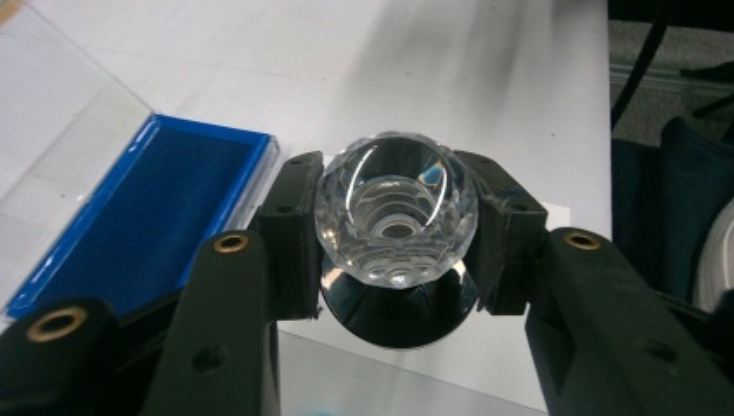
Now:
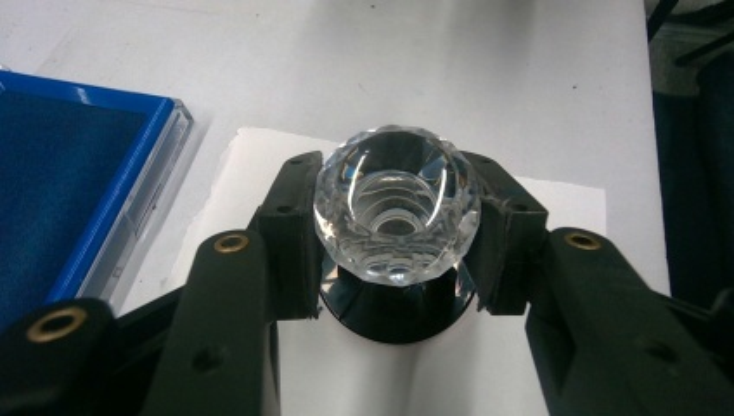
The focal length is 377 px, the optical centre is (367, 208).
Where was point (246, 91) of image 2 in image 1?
[316, 131]
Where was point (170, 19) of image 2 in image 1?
[262, 81]
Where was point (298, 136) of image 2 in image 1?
hidden
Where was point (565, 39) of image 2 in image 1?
[546, 99]
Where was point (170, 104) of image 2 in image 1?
[268, 139]
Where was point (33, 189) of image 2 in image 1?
[181, 190]
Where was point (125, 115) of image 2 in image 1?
[238, 145]
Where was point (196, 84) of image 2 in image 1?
[281, 125]
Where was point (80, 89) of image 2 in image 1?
[208, 127]
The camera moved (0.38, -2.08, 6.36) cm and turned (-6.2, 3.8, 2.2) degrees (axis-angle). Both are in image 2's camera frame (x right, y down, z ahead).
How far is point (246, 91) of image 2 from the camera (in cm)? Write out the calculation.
In image 1: (316, 131)
Lens distortion: small
With the camera's turn undone = (316, 131) rotated by (6.2, -3.8, -2.2) degrees = (285, 89)
Disparity in x = 285 − 246 = 39 px
Pixels from centre = 285 − 367 = -82 px
Depth = (focal length × move right − pixels from centre × move ahead) / disparity = (377 × 0.38 − (-82) × 6.36) / 39 = (143.26 − (-521.52)) / 39 = 664.78 / 39 = 17.0 cm
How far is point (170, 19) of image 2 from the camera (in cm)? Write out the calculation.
In image 1: (262, 81)
Lens distortion: small
With the camera's turn undone = (262, 81) rotated by (6.2, -3.8, -2.2) degrees = (223, 35)
Disparity in x = 223 − 170 = 53 px
Pixels from centre = 223 − 367 = -144 px
Depth = (focal length × move right − pixels from centre × move ahead) / disparity = (377 × 0.38 − (-144) × 6.36) / 53 = (143.26 − (-915.84)) / 53 = 1059.1 / 53 = 20.0 cm
